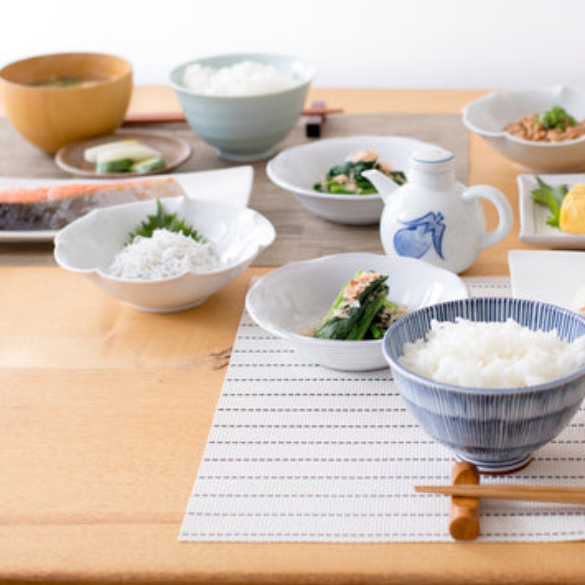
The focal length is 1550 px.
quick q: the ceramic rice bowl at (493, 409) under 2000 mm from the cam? yes
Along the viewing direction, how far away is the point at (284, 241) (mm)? 1109 mm
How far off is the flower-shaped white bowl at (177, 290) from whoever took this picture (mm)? 979 mm
